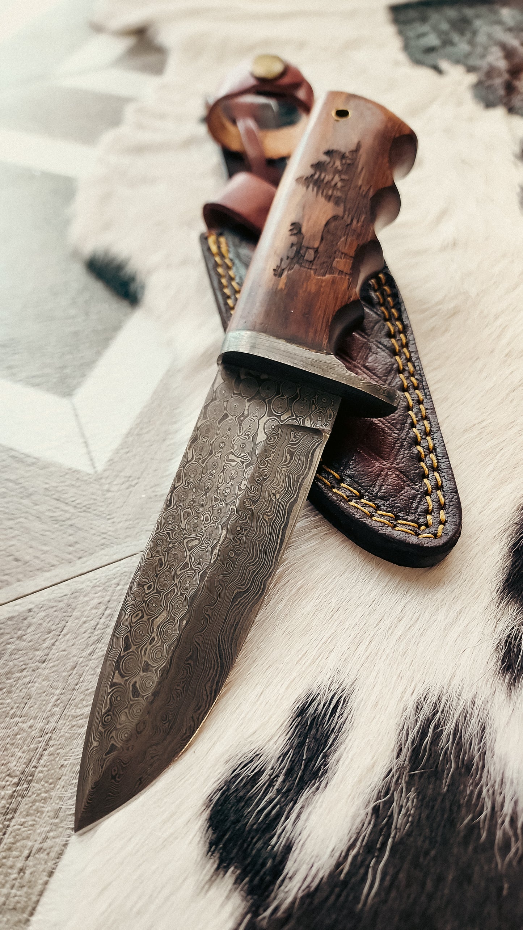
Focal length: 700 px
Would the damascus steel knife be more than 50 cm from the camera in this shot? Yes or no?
No
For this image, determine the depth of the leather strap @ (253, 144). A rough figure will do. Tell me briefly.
About 29 cm from the camera.
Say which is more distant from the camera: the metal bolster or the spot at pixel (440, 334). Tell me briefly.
Looks like the spot at pixel (440, 334).
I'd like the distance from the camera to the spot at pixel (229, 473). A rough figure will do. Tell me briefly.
21 cm, roughly.
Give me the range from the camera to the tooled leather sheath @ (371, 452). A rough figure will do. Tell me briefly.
About 23 cm from the camera.
